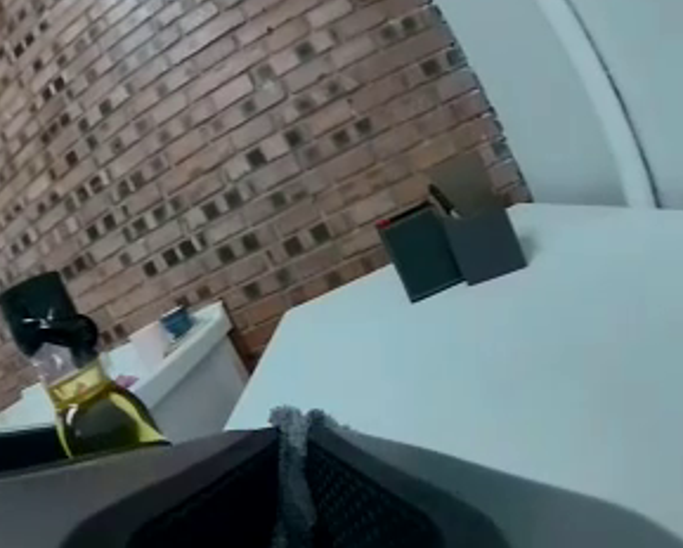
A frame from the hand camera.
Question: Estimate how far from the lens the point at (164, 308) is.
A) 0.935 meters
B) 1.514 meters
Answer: A

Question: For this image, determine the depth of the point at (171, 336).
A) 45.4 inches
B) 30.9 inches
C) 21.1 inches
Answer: B

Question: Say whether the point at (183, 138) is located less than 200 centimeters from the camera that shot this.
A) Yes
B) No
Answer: A

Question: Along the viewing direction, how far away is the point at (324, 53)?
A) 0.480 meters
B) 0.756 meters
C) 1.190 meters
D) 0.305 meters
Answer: B

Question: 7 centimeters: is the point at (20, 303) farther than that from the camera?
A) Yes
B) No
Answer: A

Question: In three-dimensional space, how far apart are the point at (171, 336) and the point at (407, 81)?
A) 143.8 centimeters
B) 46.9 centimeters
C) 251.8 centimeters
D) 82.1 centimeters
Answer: D

